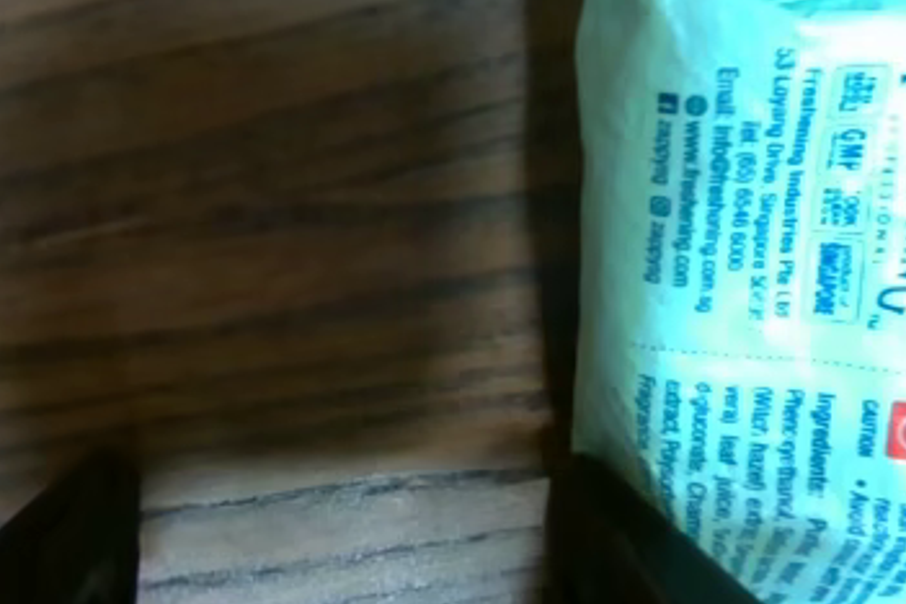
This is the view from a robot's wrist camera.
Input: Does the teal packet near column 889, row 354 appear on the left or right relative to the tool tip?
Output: Right, no doubt.
